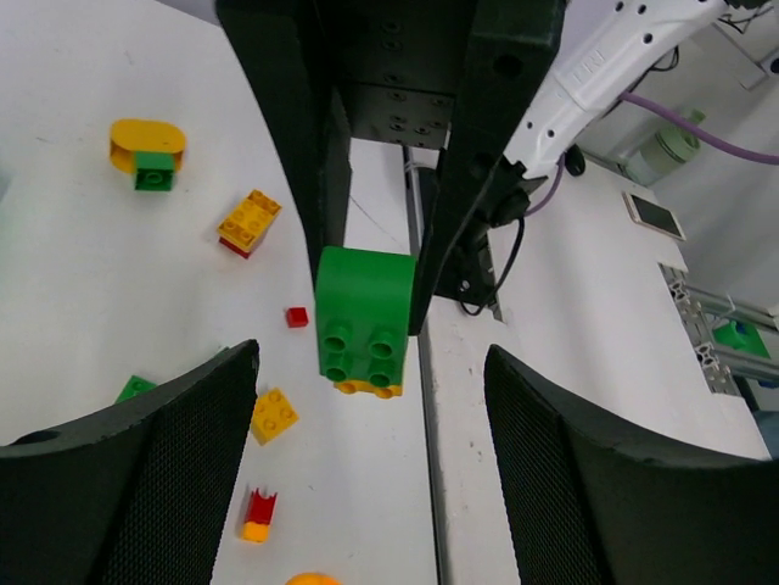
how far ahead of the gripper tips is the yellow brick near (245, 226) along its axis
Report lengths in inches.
9.2
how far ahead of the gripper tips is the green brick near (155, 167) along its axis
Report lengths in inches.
10.5
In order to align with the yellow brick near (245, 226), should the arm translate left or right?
left
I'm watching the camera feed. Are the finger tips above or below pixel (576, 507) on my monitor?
above
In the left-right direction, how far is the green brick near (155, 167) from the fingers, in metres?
left by 0.202
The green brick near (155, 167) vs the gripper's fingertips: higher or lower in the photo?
higher
